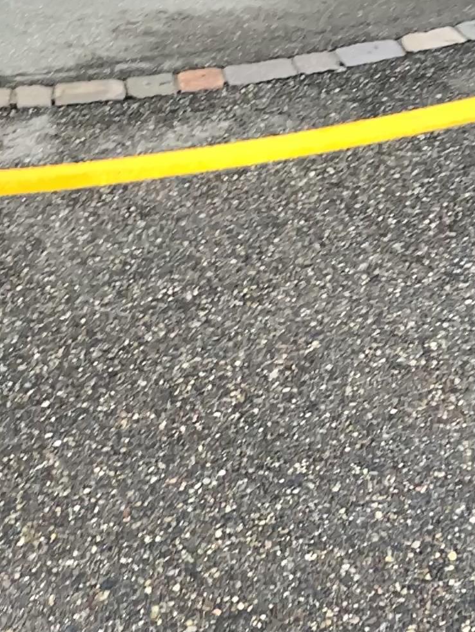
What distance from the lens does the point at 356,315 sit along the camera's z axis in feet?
8.11

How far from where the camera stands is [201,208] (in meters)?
2.94

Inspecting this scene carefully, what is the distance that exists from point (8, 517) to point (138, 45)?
8.00 feet

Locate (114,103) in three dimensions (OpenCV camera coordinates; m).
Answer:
(-0.42, -0.73, 3.56)

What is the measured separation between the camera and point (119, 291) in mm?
2618

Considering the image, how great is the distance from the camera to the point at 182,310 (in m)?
2.53

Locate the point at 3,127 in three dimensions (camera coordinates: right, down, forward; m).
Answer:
(-0.78, -0.63, 3.47)

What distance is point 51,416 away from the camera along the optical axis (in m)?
2.25

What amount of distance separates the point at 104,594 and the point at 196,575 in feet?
0.55

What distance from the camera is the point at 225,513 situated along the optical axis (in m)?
1.97

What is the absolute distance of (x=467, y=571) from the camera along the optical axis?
1818mm

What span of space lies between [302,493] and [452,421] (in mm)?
379

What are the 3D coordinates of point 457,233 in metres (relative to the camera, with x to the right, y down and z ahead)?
(0.60, -0.22, 2.76)

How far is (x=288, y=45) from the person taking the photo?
3.92 metres

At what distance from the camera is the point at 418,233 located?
9.09ft

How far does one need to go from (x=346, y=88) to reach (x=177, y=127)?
632 mm
